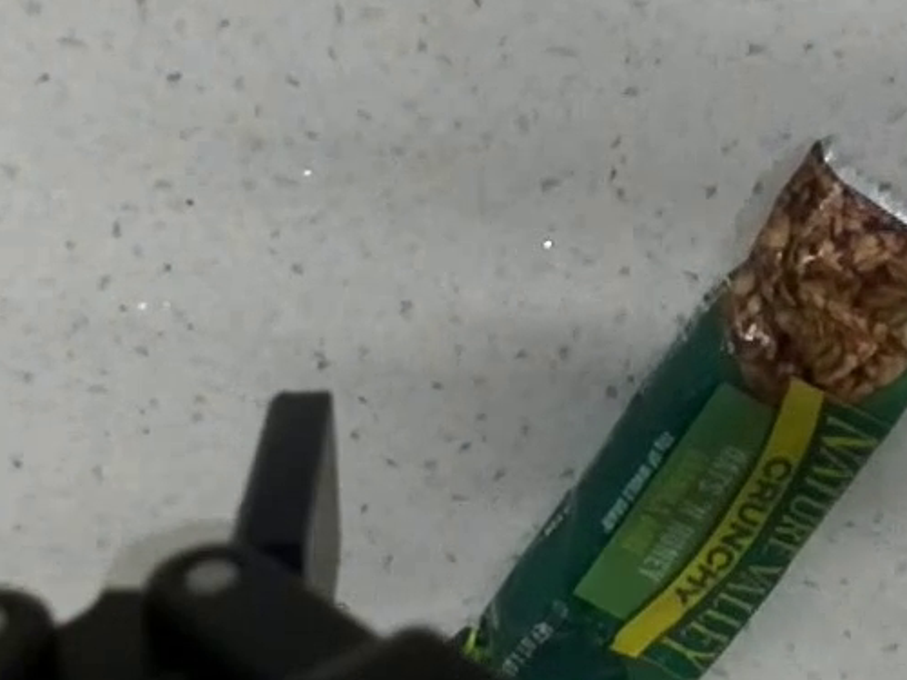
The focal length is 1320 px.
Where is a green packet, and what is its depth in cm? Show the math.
Pixel: (853, 307)
Edge pixels: (641, 387), (822, 517)
Apparent size = √((822 - 641)² + (517 - 387)²) = 223 px
Physical size ≈ 4.2 cm
Depth = focal length × physical size / apparent size = 1320 × 4.2 / 223 = 24.9 cm
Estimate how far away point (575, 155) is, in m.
0.245
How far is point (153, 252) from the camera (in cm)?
25.1
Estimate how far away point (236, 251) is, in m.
0.251
